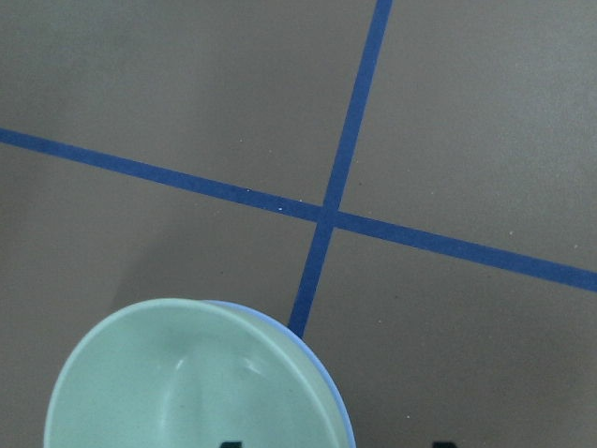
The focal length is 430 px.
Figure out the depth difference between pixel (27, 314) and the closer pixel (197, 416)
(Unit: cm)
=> ~4.7 cm
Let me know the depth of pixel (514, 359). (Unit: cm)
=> ~22.0 cm
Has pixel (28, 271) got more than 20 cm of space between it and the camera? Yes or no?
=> yes
